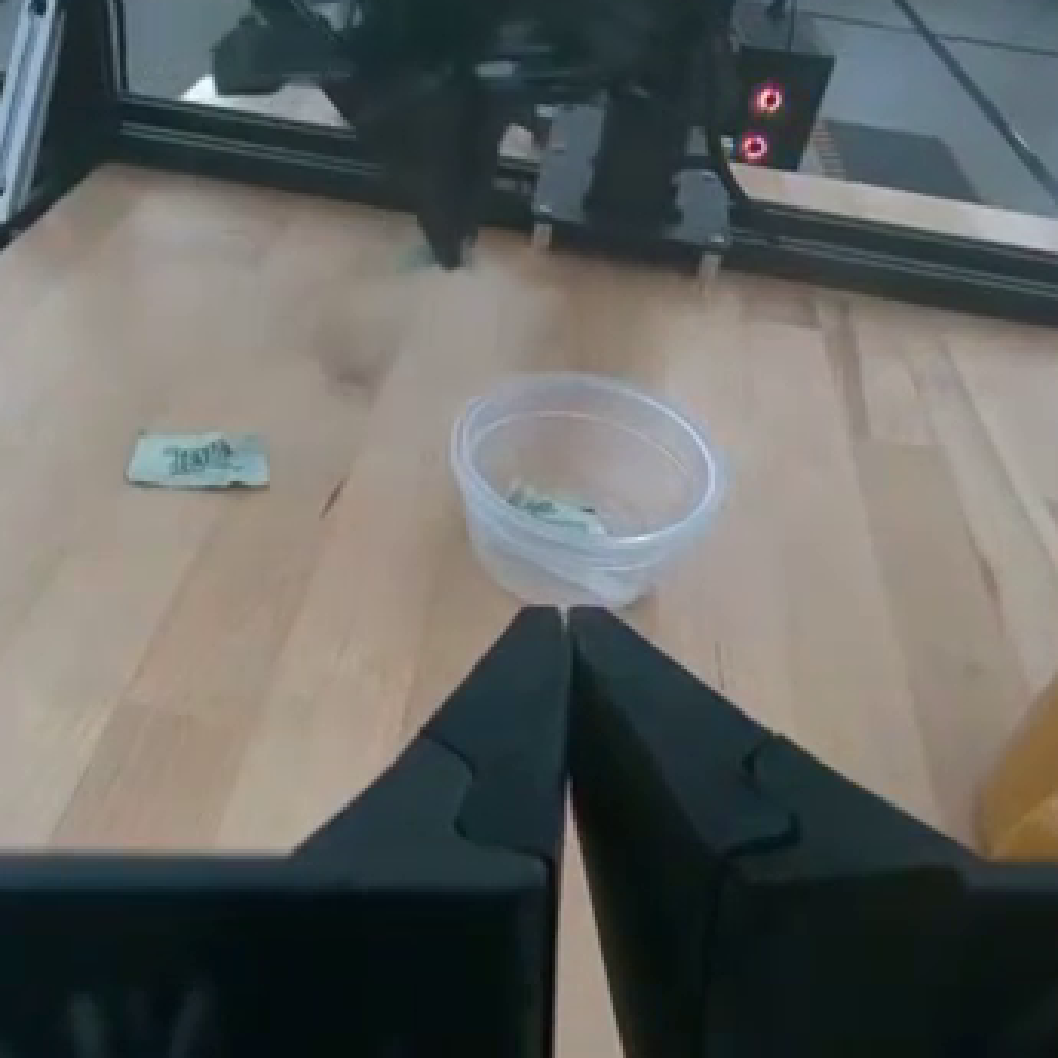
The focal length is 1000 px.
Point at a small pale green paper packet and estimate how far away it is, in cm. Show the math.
Location: (176, 458)
Edges: (133, 460), (265, 460)
Span in the image = 265 - 133 = 132 px
True span ≈ 5.6 cm
Depth = focal length · true span / span in the image = 1000 · 5.6 / 132 = 42.4 cm
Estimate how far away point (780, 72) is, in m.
2.50
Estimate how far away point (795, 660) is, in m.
0.39
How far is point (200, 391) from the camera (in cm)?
47.4
